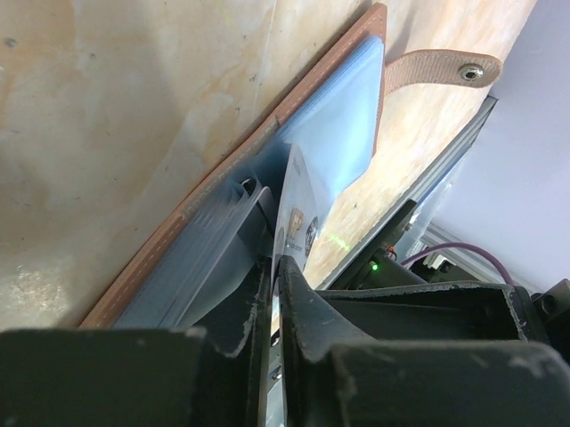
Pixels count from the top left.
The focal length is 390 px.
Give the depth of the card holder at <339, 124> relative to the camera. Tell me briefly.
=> 5.9 inches from the camera.
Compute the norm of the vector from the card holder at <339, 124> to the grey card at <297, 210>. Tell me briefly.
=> Around 1.5 inches, point to point.
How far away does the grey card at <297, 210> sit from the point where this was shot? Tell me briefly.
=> Close to 5.9 inches.
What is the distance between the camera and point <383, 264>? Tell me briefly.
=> Around 15.4 inches.
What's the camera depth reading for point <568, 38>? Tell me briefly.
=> Estimated at 17.2 inches.
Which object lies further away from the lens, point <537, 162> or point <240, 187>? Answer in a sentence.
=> The farther one is point <537, 162>.
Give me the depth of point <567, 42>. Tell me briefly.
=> 17.3 inches, roughly.
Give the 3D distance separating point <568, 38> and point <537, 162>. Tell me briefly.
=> Looks like 6.7 inches.
